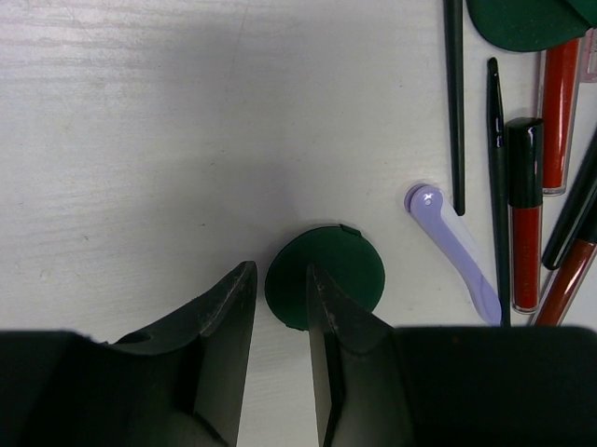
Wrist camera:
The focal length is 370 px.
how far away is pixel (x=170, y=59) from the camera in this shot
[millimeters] 116 mm, roughly.
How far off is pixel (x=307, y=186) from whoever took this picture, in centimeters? Somewhere near 14.4 cm.
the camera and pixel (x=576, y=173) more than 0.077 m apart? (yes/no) yes
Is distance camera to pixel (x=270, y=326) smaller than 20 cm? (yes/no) yes
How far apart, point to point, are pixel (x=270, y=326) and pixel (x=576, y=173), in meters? roughly 0.164 m
